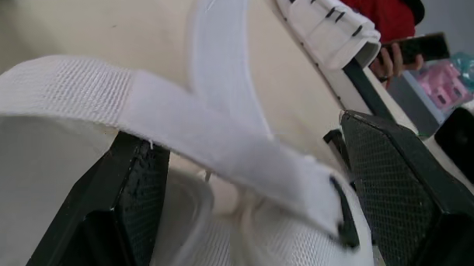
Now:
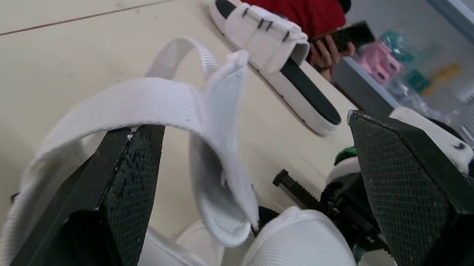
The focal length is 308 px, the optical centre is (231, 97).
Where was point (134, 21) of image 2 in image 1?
out of view
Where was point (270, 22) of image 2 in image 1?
[342, 13]
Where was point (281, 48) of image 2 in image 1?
[349, 44]
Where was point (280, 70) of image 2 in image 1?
[343, 69]
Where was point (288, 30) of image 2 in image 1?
[361, 25]
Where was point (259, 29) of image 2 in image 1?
[328, 18]
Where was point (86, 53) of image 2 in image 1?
[140, 5]
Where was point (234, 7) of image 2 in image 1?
out of view
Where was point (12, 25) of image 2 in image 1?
out of view
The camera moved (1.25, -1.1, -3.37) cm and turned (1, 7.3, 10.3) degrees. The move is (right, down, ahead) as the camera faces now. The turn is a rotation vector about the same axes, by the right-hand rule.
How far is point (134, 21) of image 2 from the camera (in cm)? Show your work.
In image 1: out of view, so can't triangulate
Depth ≈ 30.9 cm
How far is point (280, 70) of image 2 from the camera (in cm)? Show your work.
In image 1: (343, 69)
Lens distortion: small
With the camera's turn undone = (343, 69) rotated by (-1, -7.3, -10.3) degrees = (294, 60)
Shift in x = 294 − 280 = 14 px
Pixels from centre = 294 − 231 = 63 px
Depth = (focal length × move right − pixels from centre × move ahead) ÷ shift = (308 × 1.25 − 63 × (-3.37)) ÷ 14 = (385 − (-212.31)) ÷ 14 = 597.31 ÷ 14 = 42.7 cm
